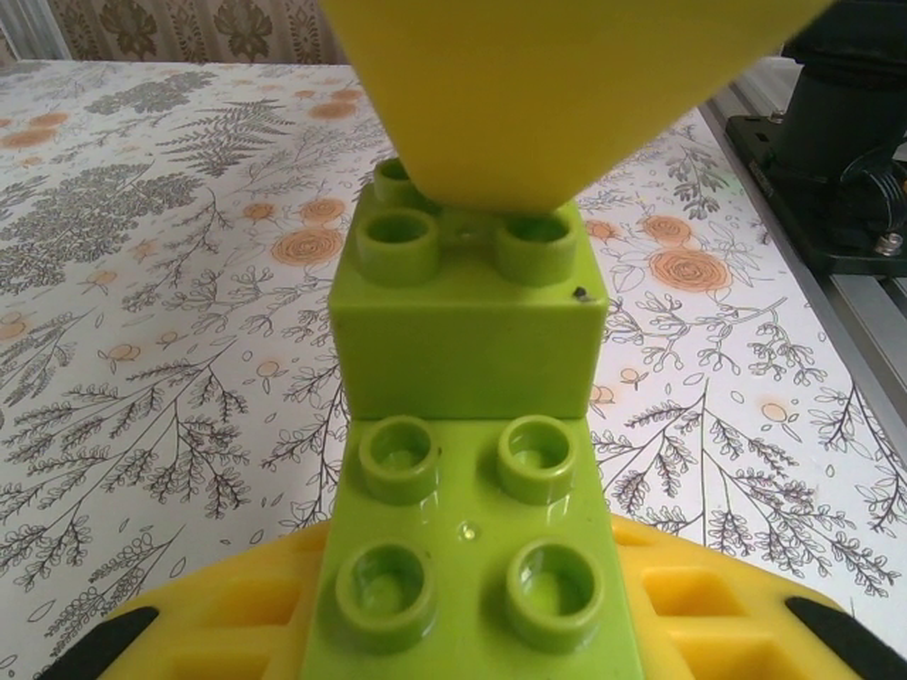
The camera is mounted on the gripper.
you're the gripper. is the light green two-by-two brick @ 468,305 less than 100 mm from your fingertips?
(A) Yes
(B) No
A
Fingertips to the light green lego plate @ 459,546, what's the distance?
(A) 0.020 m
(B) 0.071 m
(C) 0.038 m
C
